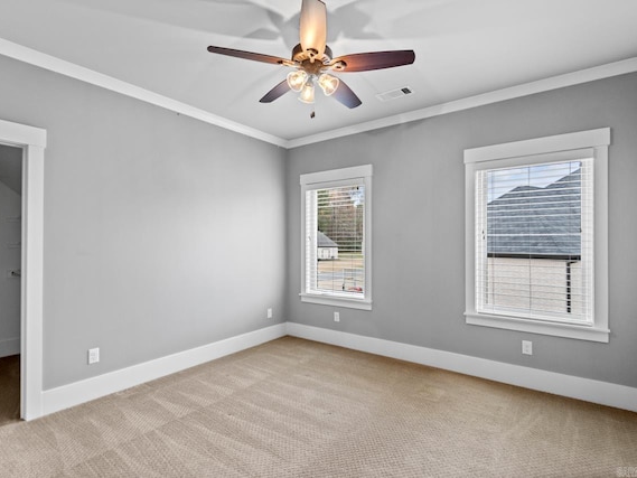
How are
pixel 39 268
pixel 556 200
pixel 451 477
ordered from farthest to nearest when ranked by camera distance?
pixel 556 200 > pixel 39 268 > pixel 451 477

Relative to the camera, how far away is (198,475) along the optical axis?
209 centimetres

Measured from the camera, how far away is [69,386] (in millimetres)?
2913

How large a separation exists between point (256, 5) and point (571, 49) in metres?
2.32

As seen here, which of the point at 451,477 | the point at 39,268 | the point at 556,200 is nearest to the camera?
the point at 451,477

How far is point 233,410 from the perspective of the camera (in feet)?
9.45

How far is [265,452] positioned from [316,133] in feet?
12.0

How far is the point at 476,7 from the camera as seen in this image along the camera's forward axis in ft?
7.39

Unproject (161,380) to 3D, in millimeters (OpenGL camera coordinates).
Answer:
(-1506, -1354, -3481)

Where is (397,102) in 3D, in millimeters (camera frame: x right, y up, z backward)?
(809, 1392, -3724)

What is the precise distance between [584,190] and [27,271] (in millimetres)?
4485

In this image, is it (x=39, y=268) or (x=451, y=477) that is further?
(x=39, y=268)

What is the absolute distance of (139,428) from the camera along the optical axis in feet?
8.52

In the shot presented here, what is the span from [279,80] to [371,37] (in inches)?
38.2

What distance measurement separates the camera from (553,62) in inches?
115

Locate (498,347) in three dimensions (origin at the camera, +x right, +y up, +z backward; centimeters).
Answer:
(171, -103, -348)

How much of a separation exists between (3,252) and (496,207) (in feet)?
17.8

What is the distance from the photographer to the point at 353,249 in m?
4.59

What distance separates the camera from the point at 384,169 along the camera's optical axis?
4239 mm

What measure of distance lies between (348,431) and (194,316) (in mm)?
2099

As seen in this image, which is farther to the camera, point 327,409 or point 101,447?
point 327,409

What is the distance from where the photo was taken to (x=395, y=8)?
224 centimetres

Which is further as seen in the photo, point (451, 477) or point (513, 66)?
point (513, 66)
